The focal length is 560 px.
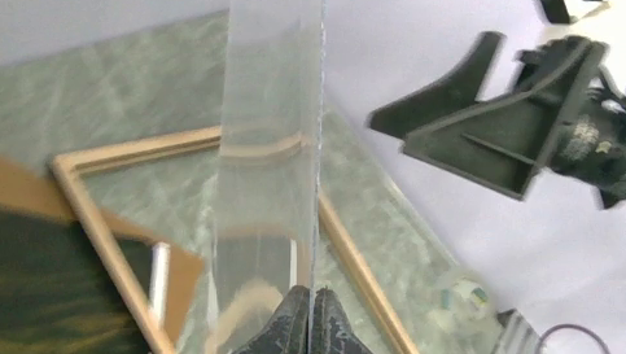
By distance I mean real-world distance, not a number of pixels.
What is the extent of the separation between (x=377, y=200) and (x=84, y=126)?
459mm

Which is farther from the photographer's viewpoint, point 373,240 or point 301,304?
point 373,240

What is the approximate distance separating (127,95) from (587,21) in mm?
541

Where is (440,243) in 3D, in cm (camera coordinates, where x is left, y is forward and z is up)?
(-22.2, 96.4, -11.6)

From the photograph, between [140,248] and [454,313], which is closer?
[140,248]

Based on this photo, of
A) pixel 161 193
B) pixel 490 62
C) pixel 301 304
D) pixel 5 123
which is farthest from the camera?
pixel 161 193

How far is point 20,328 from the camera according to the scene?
50.2cm

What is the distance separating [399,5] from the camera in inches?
35.08

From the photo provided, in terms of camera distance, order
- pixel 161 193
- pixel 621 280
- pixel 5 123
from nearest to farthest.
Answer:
pixel 5 123
pixel 161 193
pixel 621 280

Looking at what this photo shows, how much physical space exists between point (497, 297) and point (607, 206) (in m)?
0.603

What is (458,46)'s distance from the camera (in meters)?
0.864

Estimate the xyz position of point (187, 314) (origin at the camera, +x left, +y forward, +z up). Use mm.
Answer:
(138, 607, -151)

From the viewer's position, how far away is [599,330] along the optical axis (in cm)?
90.8

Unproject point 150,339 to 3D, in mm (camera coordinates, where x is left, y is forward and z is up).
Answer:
(162, 554, -163)

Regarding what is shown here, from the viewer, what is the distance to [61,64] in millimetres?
686

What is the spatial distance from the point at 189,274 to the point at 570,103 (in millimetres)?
450

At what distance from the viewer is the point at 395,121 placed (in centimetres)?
42.7

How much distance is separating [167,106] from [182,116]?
21 millimetres

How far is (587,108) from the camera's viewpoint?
14.71 inches

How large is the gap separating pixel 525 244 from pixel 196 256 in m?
0.565

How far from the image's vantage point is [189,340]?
594 millimetres

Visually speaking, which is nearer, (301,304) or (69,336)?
(301,304)

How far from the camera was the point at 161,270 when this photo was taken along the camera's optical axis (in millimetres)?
615
